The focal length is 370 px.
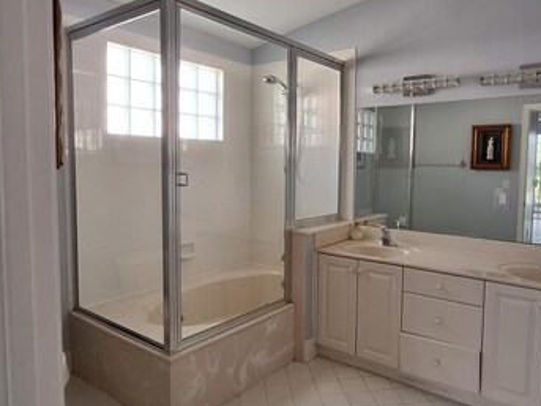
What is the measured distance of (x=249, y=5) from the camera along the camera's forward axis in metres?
2.64

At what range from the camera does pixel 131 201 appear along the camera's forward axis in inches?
103

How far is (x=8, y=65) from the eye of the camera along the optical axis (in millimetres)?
478

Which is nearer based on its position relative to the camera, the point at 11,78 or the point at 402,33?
the point at 11,78

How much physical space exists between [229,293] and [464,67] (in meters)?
2.44

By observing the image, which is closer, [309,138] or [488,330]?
[488,330]

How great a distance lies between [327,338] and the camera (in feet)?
8.95

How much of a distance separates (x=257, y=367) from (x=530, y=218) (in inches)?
80.0

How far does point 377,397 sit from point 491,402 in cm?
65

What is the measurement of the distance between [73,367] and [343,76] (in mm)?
2917

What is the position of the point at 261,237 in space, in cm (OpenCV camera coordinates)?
(-6, 29, 315)

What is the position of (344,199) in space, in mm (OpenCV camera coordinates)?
(646, -29, 3147)

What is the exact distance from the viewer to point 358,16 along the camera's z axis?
9.56 feet

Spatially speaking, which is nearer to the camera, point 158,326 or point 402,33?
point 158,326

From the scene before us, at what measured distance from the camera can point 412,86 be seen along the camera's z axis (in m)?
2.69

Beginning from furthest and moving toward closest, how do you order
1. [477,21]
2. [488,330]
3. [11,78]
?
1. [477,21]
2. [488,330]
3. [11,78]

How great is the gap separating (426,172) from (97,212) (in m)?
2.39

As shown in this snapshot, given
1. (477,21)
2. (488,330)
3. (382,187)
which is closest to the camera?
(488,330)

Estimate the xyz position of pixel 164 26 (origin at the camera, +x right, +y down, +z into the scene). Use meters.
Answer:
(-0.56, -0.95, 2.03)

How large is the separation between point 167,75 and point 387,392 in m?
2.32

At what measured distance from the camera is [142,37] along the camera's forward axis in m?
2.36

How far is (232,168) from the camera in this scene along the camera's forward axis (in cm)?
320

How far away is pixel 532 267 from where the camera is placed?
7.12ft
